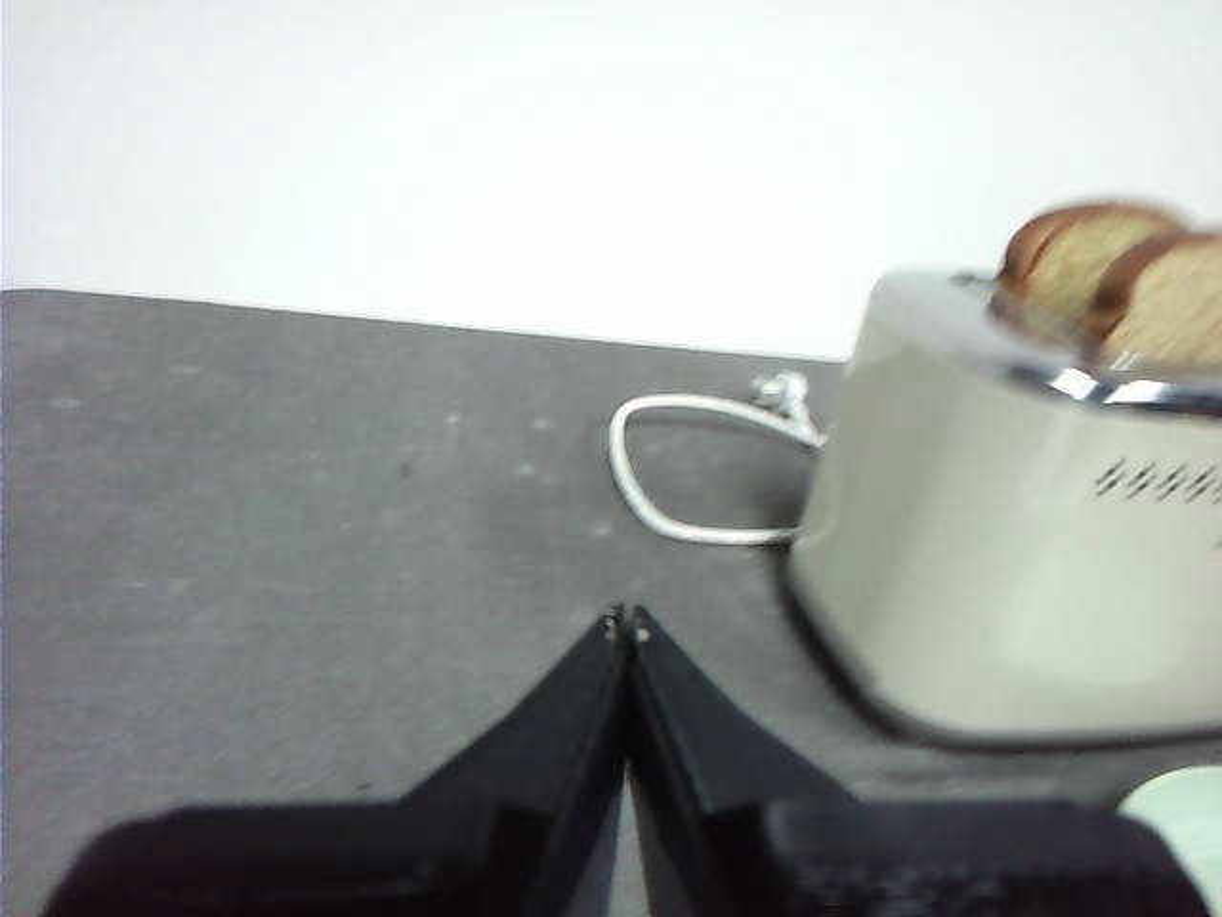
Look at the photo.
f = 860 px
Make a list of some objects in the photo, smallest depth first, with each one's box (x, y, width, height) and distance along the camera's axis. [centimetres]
cream toaster: [789, 273, 433, 470]; 33.5 cm
bread slice: [1085, 233, 137, 132]; 34.9 cm
bread slice: [999, 203, 187, 122]; 39.5 cm

